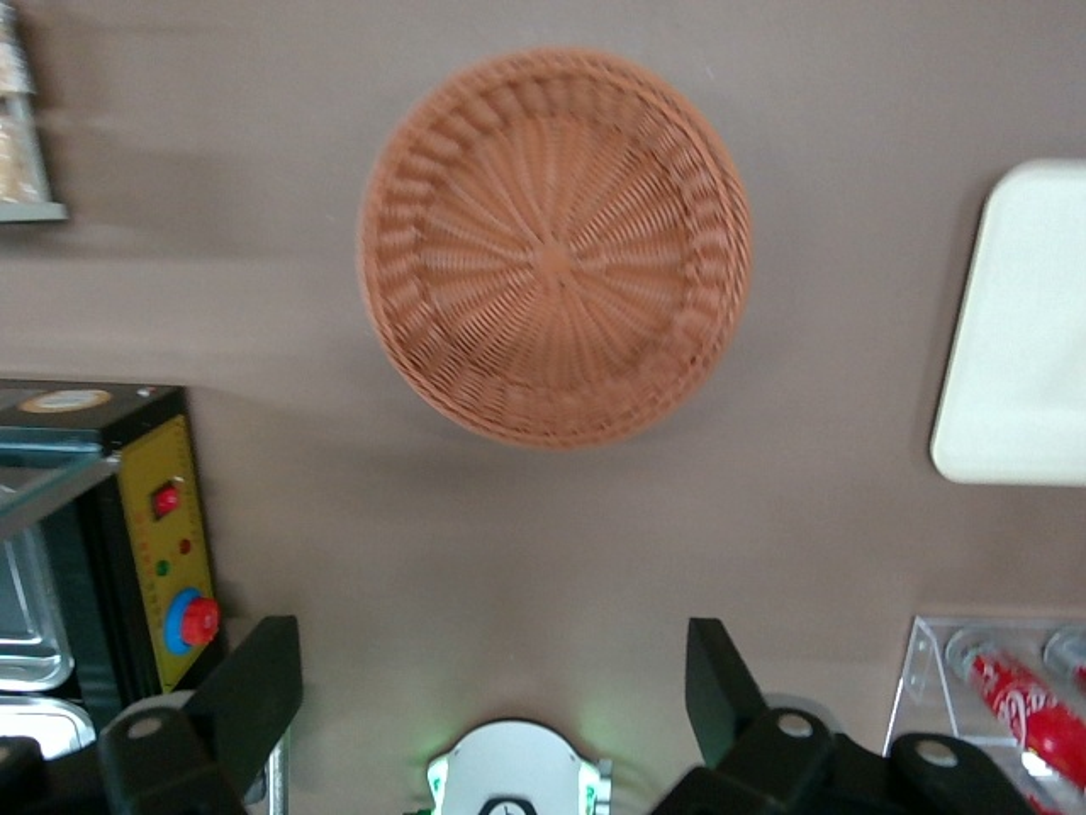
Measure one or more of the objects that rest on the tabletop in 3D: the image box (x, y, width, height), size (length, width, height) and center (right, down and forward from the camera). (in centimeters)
- round wicker basket: [360, 49, 390, 399]; [28.3, 28.0, 5.8]; [0.9, -11.3, 51.9] cm

